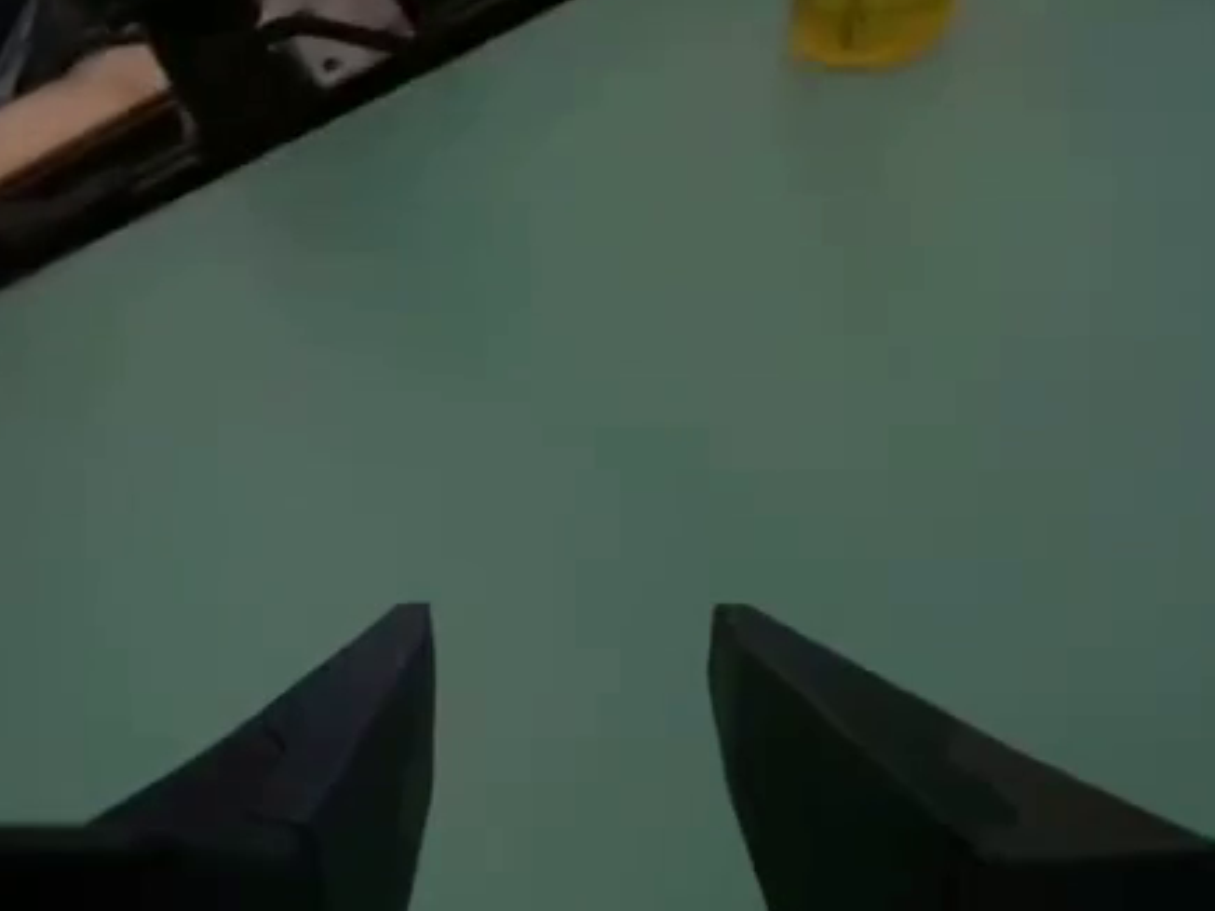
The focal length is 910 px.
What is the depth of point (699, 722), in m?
0.24
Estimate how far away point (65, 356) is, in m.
0.39
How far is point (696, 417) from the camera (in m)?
0.29
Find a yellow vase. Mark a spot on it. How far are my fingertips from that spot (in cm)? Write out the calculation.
Where the fingertips would meet: at (582, 641), depth ≈ 10.9 cm
Yellow vase: at (867, 20), depth ≈ 33.9 cm
Forward = object depth − fingertip depth = 33.9 − 10.9 = 23.0 cm
Right of the fingertips ≈ 13.0 cm
Down from the fingertips ≈ -19.3 cm
Total distance = √(forward² + right² + down²) = √(23.0² + 13.0² + (-19.3)²) = 32.7 cm
